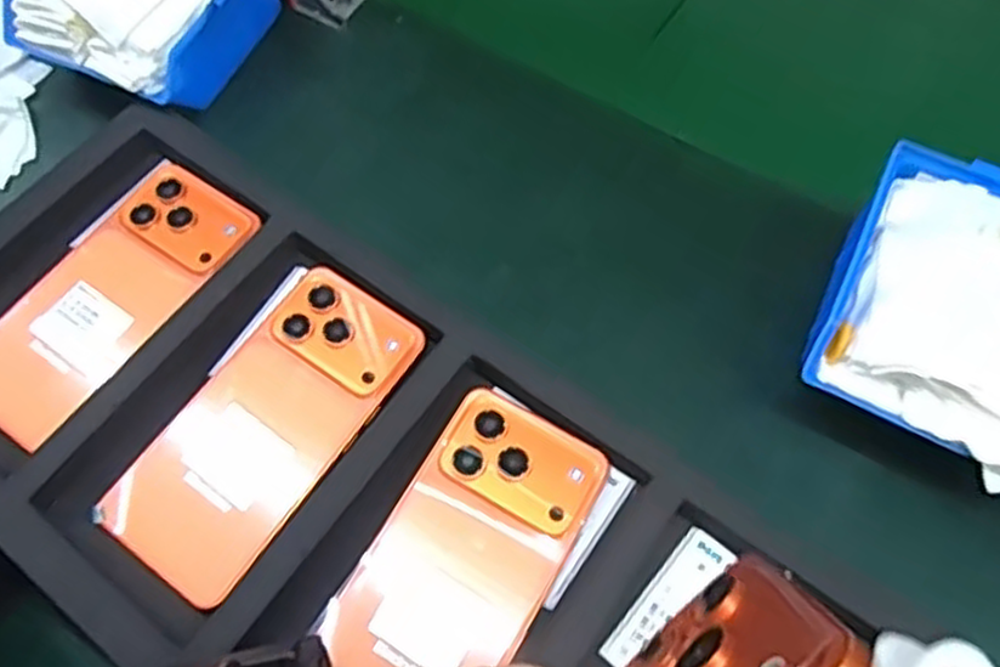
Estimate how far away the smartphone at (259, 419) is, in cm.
41.3
